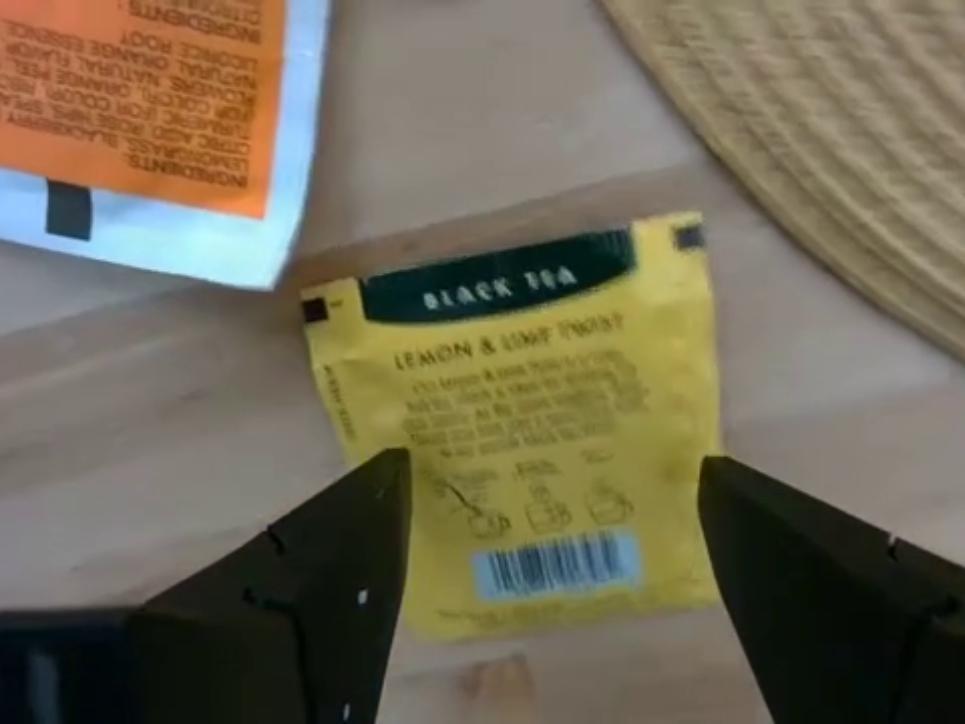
**Guess how far the yellow tea packet is from the lens. Roughly is fine.**
4 inches

